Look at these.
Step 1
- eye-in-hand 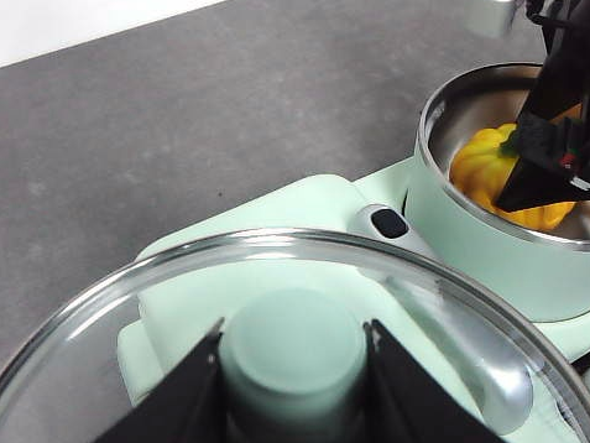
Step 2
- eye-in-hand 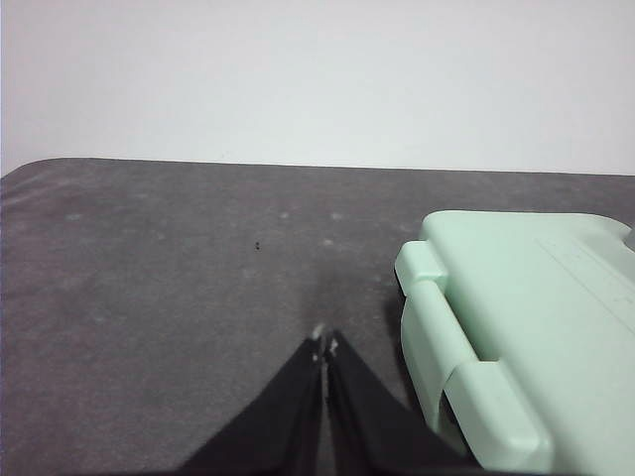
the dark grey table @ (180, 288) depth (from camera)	395mm
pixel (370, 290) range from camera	410mm
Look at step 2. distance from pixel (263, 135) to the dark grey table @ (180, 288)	362mm
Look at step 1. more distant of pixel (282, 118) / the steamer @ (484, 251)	Pixel (282, 118)
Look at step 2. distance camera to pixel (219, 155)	701mm
